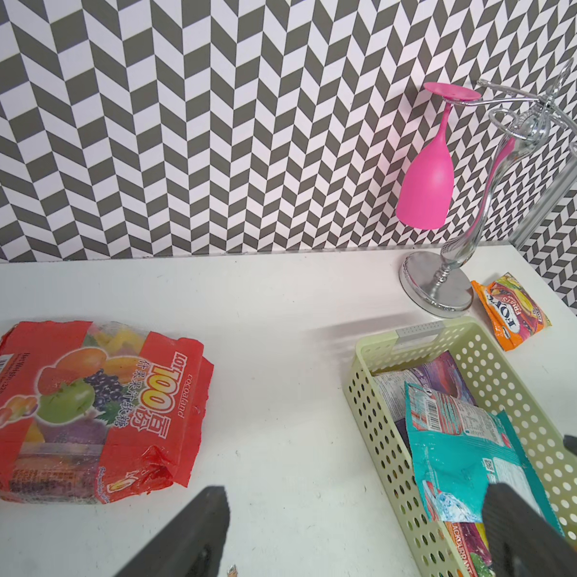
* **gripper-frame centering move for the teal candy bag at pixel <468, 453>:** 142 mm right, 203 mm down
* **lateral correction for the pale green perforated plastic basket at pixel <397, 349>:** 80 mm right
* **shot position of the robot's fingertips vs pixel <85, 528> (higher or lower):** higher
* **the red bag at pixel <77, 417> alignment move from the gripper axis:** 214 mm left, 109 mm down
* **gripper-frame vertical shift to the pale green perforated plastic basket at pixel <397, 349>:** 150 mm down
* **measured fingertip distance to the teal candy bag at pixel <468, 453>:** 308 mm
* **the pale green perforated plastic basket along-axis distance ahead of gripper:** 290 mm
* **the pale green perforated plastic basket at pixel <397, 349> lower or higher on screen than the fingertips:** higher
